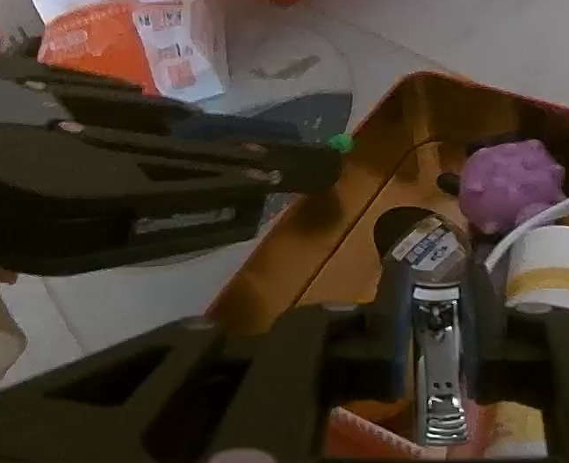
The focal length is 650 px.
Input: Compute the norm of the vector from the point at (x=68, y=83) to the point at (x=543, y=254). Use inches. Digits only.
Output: 8
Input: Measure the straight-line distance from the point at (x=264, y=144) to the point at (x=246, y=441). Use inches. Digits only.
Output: 6
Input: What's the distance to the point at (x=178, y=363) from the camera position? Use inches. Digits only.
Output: 3
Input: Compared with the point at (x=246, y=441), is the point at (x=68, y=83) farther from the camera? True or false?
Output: true
